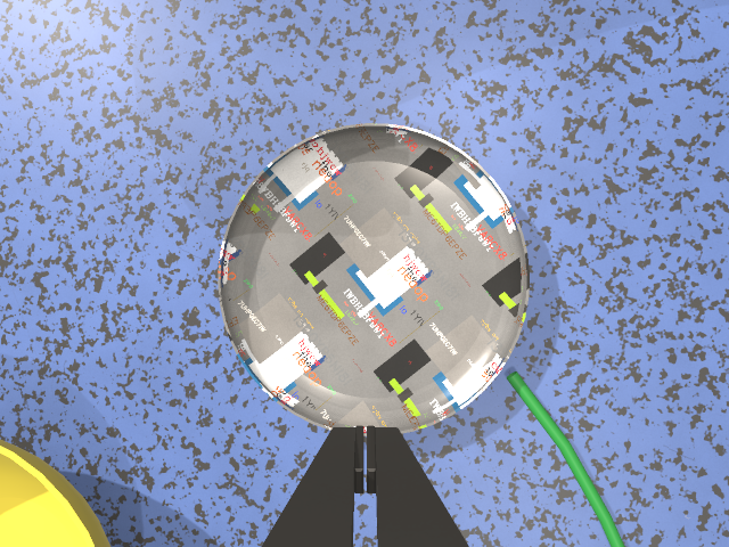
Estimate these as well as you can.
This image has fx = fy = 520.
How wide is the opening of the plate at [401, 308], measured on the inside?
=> 14.7cm
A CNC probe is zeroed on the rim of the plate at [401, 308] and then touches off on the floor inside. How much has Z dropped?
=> 1.3cm
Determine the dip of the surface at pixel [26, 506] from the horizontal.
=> 0°
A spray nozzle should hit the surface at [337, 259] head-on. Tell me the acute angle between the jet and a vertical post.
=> 0°
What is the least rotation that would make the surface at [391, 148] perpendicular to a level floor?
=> 62°
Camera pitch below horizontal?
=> 84°
